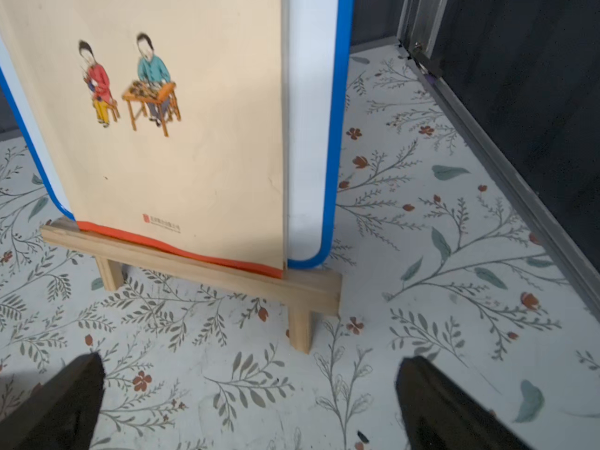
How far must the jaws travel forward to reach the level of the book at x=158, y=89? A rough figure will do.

About 10 centimeters.

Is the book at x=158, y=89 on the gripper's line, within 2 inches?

No.

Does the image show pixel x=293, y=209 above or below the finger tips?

Above.

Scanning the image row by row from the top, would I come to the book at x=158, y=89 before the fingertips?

Yes.

